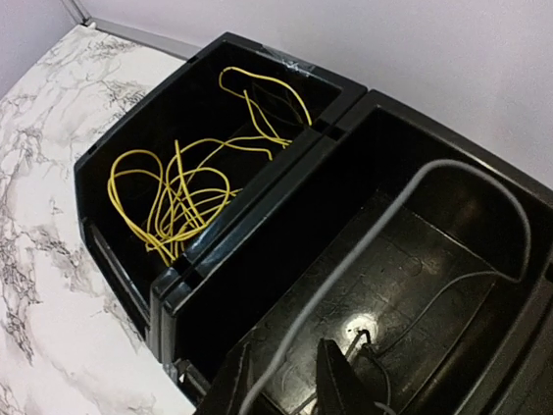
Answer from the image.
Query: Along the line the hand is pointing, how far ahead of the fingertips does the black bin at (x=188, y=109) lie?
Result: ~165 mm
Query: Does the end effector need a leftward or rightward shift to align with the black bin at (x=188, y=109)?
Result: Left
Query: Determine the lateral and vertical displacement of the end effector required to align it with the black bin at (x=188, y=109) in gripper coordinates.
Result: Left 65 mm, up 37 mm
